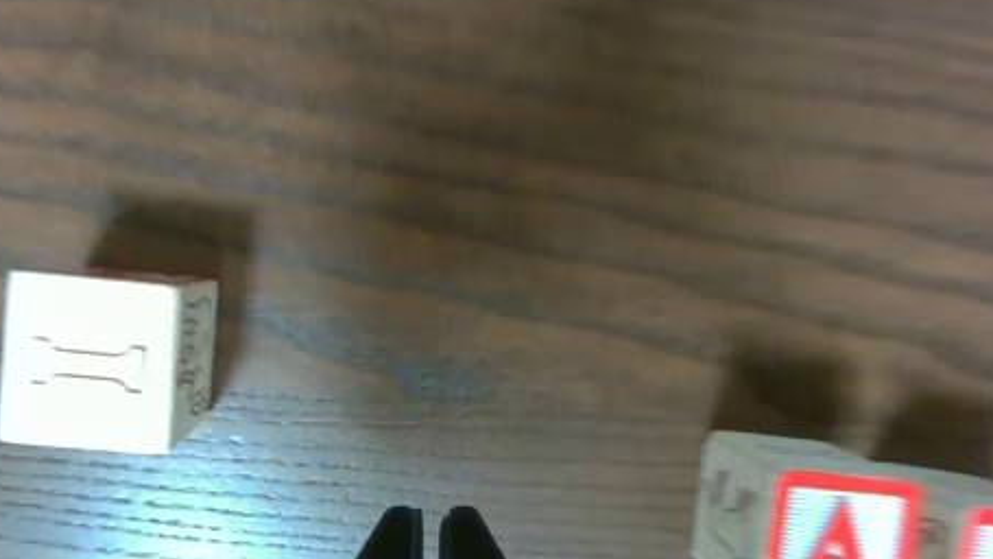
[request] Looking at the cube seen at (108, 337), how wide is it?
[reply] 3.7 cm
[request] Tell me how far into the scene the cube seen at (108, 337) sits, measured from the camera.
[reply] 12.3 cm
